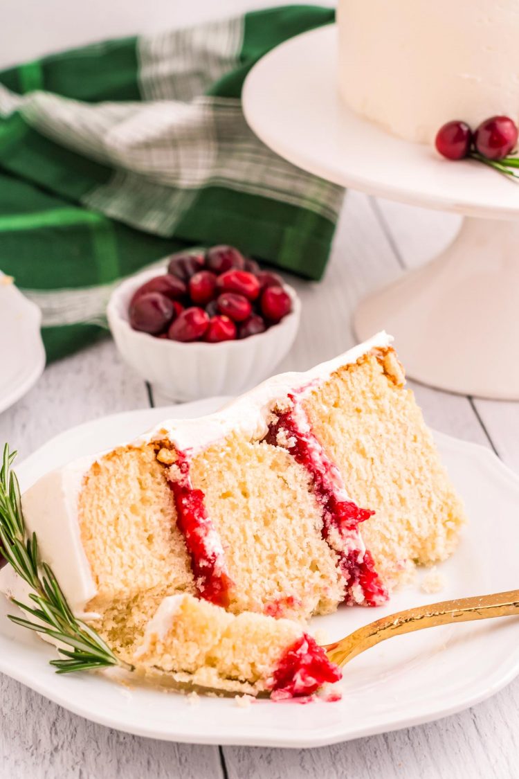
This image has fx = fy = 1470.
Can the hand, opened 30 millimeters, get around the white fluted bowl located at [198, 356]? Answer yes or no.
No.
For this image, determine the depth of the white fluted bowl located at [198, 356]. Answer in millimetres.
630 millimeters.
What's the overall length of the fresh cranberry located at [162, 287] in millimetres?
22 millimeters.
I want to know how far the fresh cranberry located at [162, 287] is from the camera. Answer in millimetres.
644 millimeters.
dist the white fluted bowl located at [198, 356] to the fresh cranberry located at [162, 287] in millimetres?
37 millimeters.
